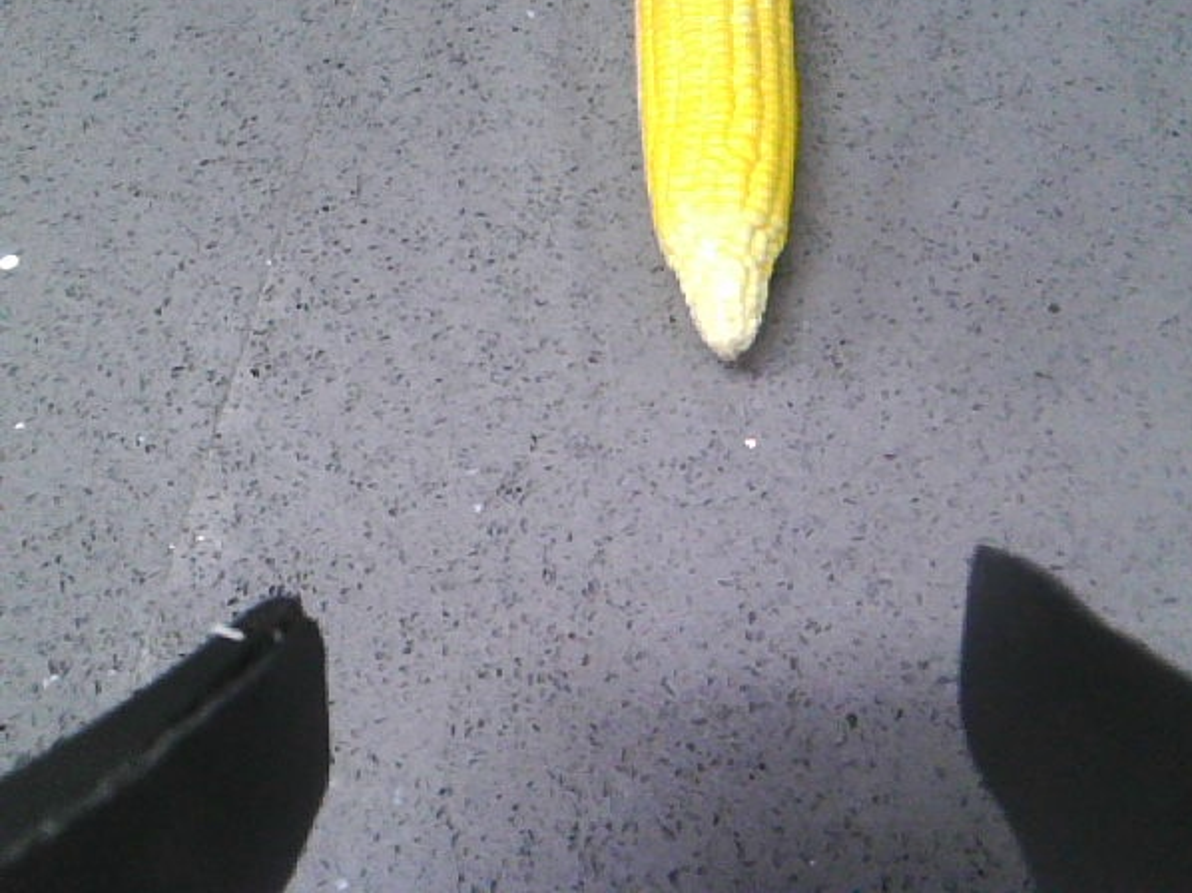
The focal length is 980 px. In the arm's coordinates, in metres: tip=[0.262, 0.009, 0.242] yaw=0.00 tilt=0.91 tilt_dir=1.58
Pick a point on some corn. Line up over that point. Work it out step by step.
Corn: pixel (722, 116)
Going straight down, the gripper lands at: (666, 825)
Gap right in the picture ≈ 0.022 m
Gap up in the picture ≈ 0.176 m
Picture right, in the arm's axes = (cos(yaw), sin(yaw)) = (cos(0.00), sin(0.00)) = (1.000, 0.000)
Picture up, in the arm's axes = (-sin(yaw), cos(yaw)) = (0.000, 1.000)
Move = gap right * picture right + gap up * picture up = 0.022 * (1.000, 0.000) + 0.176 * (0.000, 1.000) = (0.022, 0.176) m
Goal = tip + move = (0.262, 0.009) + (0.022, 0.176) = (0.284, 0.185) m
Length of the move = sqrt(0.022^2 + 0.176^2) = 0.177 m
Lined up before moving (within 0.02 m)? 0.177 >= 0.02, so no
